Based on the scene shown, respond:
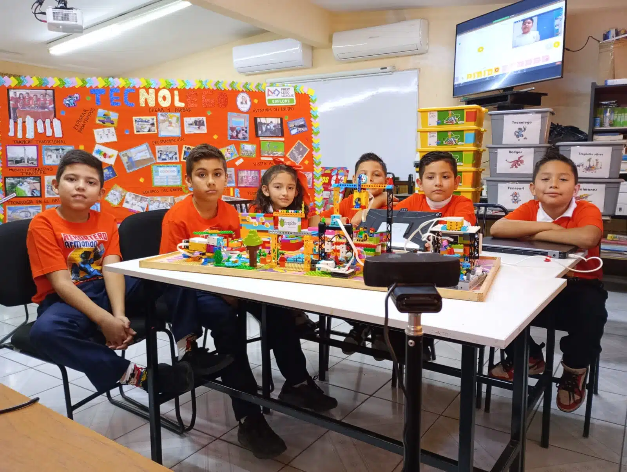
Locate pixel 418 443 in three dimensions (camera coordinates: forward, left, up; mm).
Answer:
(571, -129, -255)

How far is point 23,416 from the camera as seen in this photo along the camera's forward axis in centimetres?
69

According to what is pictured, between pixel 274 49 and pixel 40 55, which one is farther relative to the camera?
pixel 40 55

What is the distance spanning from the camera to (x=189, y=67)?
23.3 ft

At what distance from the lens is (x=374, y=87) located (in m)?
5.22

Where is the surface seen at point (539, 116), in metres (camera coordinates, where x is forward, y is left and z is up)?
(3.52, -1.71, 0.90)

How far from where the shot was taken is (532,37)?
12.5ft

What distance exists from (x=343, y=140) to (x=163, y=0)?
8.25 ft

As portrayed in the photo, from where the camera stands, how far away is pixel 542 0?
144 inches

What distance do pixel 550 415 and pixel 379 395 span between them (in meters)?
0.70

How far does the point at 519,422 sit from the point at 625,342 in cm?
191

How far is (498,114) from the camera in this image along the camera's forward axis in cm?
366

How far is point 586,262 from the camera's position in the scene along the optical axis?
178 centimetres

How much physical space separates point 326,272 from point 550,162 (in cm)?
114

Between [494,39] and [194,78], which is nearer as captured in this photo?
[494,39]

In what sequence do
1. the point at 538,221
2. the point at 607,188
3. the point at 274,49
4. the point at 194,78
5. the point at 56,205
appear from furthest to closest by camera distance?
the point at 194,78 → the point at 274,49 → the point at 607,188 → the point at 56,205 → the point at 538,221

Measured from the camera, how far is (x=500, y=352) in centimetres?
231

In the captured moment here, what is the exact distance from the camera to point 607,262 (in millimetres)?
4188

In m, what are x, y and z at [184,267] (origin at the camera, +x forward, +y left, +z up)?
(1.55, 0.43, -0.10)

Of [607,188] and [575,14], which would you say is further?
[575,14]

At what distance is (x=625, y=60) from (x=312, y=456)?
12.5ft

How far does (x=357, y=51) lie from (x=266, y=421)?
4.38 meters

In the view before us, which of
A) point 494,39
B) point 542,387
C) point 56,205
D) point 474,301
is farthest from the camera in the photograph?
point 494,39
